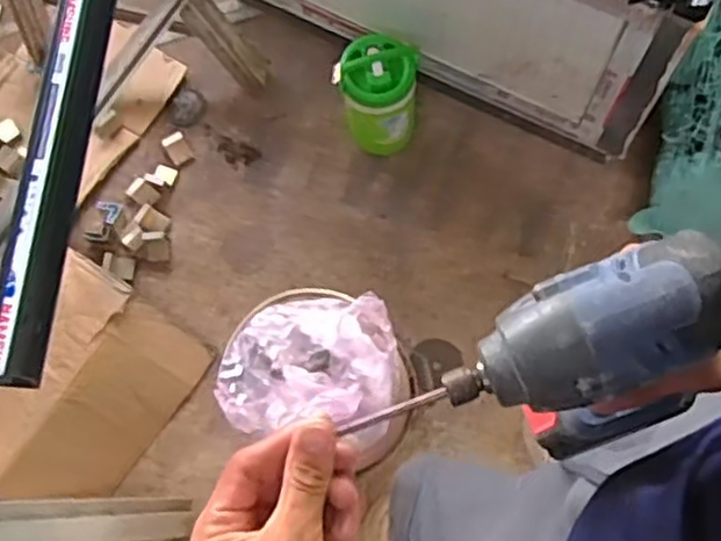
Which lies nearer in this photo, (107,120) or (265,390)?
(265,390)

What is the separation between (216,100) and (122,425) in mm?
665

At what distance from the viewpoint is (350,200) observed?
1.542 metres

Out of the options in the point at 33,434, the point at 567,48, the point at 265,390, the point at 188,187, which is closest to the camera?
the point at 265,390

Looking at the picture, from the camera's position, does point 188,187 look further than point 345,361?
Yes

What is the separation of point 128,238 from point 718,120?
1.099 meters

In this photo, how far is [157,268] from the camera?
1.521 m

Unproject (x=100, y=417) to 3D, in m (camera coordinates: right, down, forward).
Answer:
(-0.466, 0.264, 1.428)

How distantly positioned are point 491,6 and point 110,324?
86.2cm

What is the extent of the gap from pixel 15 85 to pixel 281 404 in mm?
979

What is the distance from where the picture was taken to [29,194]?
66.8cm

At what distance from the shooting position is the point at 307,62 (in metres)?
1.605

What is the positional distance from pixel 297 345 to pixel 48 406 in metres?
0.548

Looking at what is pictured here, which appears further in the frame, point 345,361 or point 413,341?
point 413,341

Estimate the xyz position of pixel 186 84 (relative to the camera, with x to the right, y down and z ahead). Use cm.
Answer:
(-35.5, -38.2, 161.6)

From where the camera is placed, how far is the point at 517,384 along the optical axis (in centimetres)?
36.4

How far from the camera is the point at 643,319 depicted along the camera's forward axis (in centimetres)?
34.4

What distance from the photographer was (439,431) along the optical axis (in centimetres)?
139.1

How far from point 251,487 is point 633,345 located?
0.195 meters

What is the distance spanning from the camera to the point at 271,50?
1601mm

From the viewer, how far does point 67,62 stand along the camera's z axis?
707 millimetres

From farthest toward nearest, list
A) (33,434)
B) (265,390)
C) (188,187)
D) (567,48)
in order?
(188,187) > (33,434) > (567,48) > (265,390)

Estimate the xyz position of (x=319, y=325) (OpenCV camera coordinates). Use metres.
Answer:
(-0.058, 0.080, 1.128)
